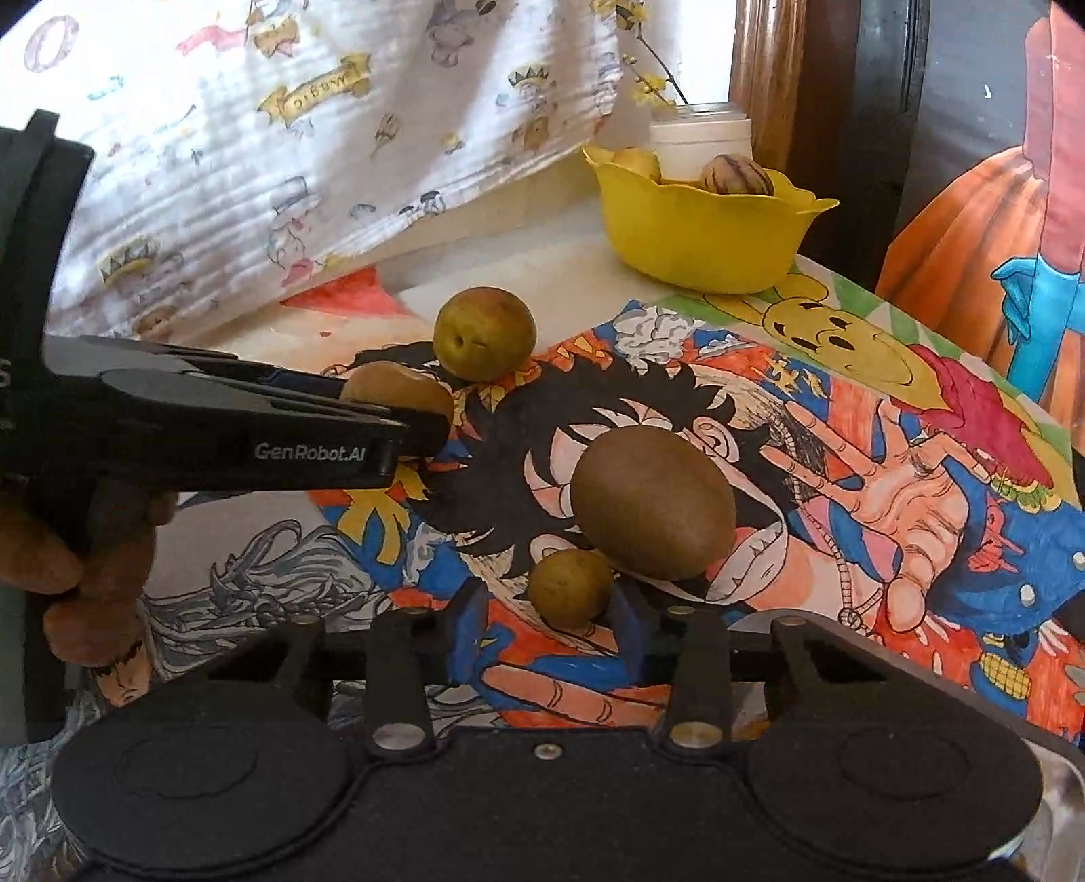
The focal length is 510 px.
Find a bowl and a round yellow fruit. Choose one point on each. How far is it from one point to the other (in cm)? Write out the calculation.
Bowl: at (683, 234), depth ≈ 33.1 cm
Round yellow fruit: at (483, 332), depth ≈ 24.1 cm
Gap across the image ≈ 16.6 cm
Depth gap = 33.1 - 24.1 = 9.0 cm
Straight-line distance = sqrt(gap across the image^2 + depth gap^2) = sqrt(16.6^2 + 9.0^2) = 18.9 cm
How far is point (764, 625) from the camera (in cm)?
15.3
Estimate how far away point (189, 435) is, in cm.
9.0
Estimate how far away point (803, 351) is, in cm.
32.2
